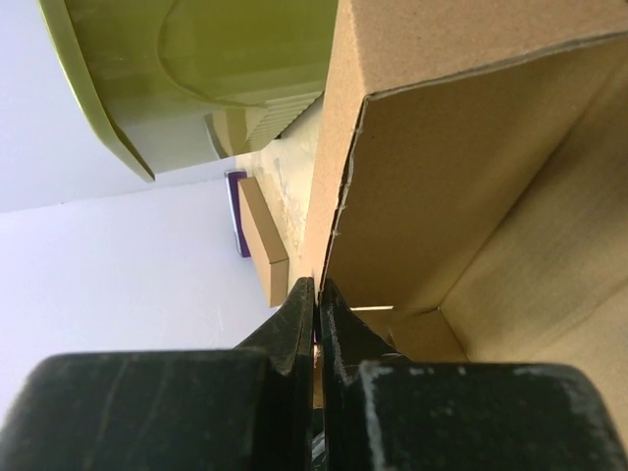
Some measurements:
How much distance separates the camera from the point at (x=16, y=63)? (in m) 0.549 m
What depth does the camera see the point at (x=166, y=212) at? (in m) 0.889 m
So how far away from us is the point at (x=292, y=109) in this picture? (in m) 0.307 m
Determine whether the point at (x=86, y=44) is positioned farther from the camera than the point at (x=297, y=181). no
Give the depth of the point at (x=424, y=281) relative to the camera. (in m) 0.205 m
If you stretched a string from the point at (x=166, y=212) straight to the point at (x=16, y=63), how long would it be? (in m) 0.397 m
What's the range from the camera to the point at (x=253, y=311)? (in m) 0.831 m
